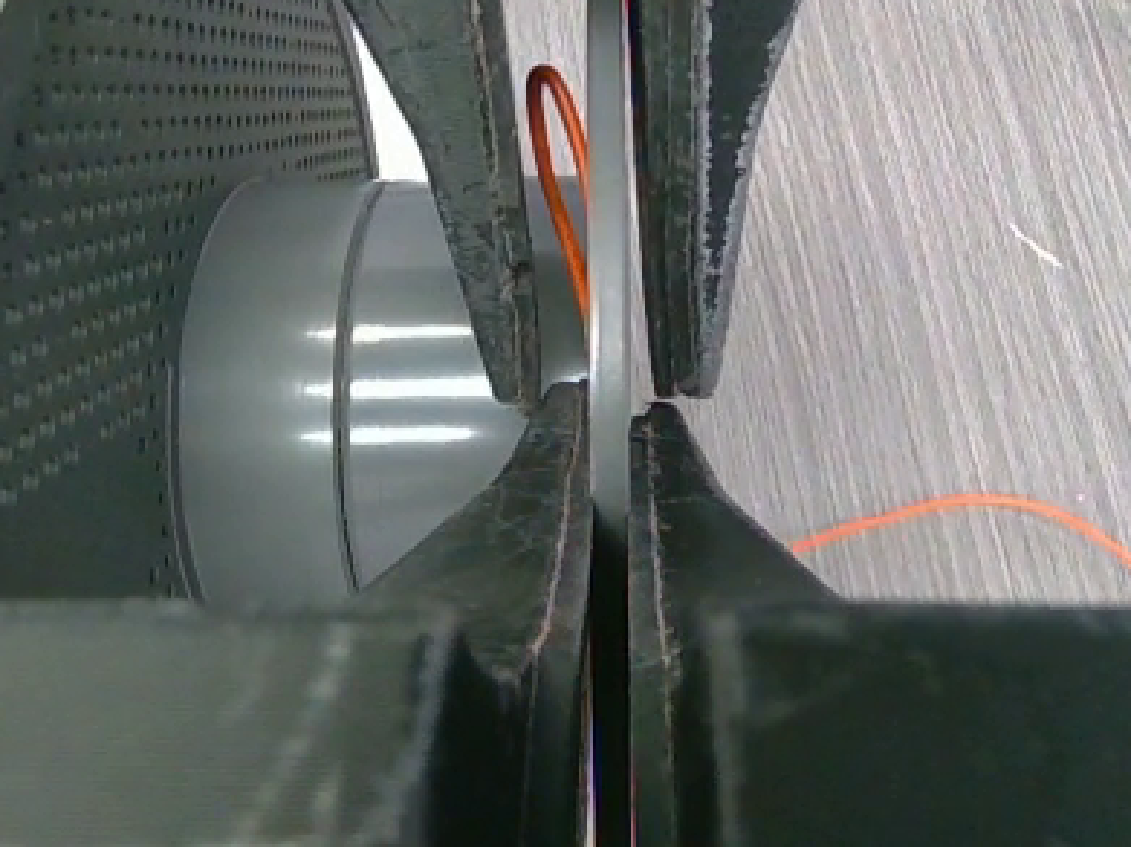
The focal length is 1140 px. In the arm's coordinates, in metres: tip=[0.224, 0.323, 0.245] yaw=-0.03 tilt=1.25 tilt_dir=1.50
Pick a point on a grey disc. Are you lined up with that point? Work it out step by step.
Grey disc: pixel (151, 53)
Going straight down, the gripper lands at: (613, 421)
Gap right in the image ≈ -0.066 m
Gap up in the image ≈ 0.049 m
Image right, in the arm's axes = (cos(yaw), sin(yaw)) = (cos(-0.03), sin(-0.03)) = (1.000, -0.030)
Image up, in the arm's axes = (-sin(yaw), cos(yaw)) = (0.030, 1.000)
Move = gap right · image right + gap up · image up = -0.066 · (1.000, -0.030) + 0.049 · (0.030, 1.000) = (-0.065, 0.051) m
New position = tip + move = (0.224, 0.323) + (-0.065, 0.051) = (0.159, 0.374) m
Length of the move = √((-0.065)² + 0.051²) = 0.083 m
Lined up (within 0.02 m)? 0.083 ≥ 0.02, so no
